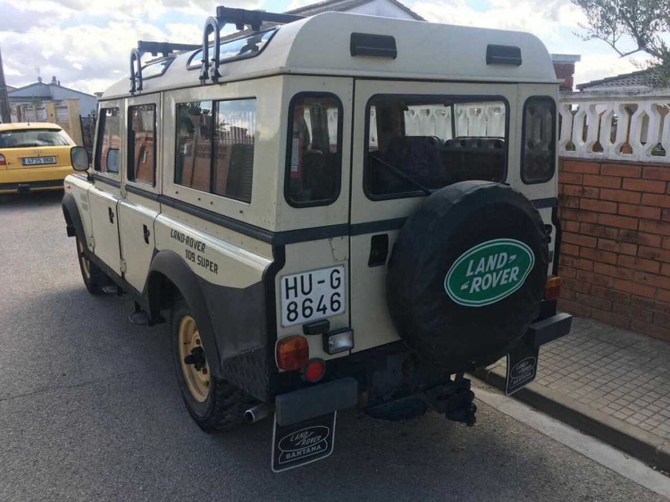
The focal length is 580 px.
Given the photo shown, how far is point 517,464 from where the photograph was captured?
3.19 meters

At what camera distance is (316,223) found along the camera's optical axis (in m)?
2.65

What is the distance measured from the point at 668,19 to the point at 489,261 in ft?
22.6

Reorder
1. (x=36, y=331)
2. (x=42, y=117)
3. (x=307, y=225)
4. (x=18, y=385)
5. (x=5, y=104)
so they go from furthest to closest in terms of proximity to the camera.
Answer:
(x=42, y=117) > (x=5, y=104) > (x=36, y=331) > (x=18, y=385) > (x=307, y=225)

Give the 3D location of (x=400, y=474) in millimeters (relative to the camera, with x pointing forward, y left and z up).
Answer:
(3113, -354, -1211)

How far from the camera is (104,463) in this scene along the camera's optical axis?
10.7 ft

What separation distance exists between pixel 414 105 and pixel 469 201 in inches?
27.3

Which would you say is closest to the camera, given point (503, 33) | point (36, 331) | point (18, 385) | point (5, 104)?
point (503, 33)

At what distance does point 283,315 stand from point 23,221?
30.8 feet

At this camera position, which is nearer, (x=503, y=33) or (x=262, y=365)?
(x=262, y=365)

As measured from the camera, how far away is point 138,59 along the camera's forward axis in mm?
4105

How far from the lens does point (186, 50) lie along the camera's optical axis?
4512mm

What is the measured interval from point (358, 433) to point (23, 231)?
7945mm

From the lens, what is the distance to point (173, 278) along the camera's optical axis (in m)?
3.38

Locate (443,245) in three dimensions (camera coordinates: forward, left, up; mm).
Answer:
(2580, -484, 24)

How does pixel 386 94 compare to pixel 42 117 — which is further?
pixel 42 117

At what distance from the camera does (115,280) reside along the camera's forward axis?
4.93 metres

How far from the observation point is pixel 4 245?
27.6 feet

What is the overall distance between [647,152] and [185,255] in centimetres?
350

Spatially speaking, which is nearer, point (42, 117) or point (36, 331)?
point (36, 331)

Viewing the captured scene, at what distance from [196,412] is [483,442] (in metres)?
1.74

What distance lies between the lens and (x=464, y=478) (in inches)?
121

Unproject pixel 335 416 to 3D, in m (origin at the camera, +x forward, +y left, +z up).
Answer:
(2.80, 0.00, -0.80)
